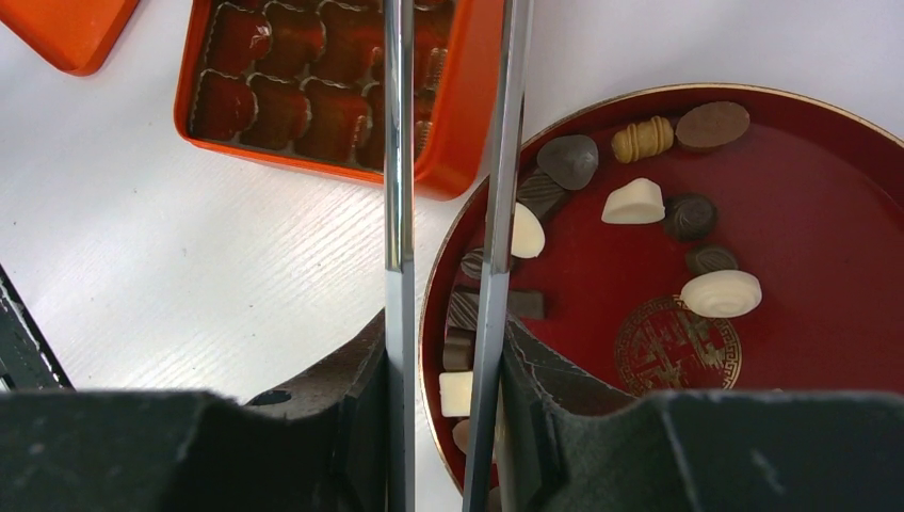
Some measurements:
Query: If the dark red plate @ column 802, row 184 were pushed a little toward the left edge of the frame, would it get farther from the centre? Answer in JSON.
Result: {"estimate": "no"}
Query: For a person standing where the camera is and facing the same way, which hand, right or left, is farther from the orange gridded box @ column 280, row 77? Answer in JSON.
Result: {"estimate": "right"}
